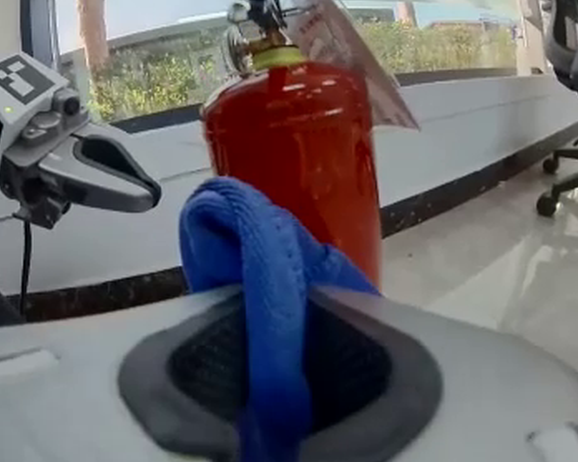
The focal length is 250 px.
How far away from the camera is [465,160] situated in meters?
0.664

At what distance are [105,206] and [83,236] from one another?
40.2 cm

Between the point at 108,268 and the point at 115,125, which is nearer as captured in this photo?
the point at 108,268

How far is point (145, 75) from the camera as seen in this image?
63.5 centimetres

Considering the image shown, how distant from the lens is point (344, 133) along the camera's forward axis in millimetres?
139

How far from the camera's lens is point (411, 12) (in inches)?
28.61

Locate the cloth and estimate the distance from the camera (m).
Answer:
(253, 285), 0.088 m

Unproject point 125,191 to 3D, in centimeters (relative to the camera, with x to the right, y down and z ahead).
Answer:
(-13.5, -2.6, 18.5)

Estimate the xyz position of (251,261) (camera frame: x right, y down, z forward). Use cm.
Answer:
(-1.3, 1.1, 8.8)

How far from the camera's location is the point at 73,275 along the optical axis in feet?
1.625

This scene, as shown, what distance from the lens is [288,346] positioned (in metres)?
0.091

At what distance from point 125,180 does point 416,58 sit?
3.788 feet

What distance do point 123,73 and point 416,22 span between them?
3.875ft

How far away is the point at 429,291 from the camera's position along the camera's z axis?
1.582 feet

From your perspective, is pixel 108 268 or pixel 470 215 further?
pixel 470 215

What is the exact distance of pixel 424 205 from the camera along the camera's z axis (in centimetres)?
66.7

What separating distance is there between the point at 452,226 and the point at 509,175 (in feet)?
1.434

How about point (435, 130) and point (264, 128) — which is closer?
point (264, 128)
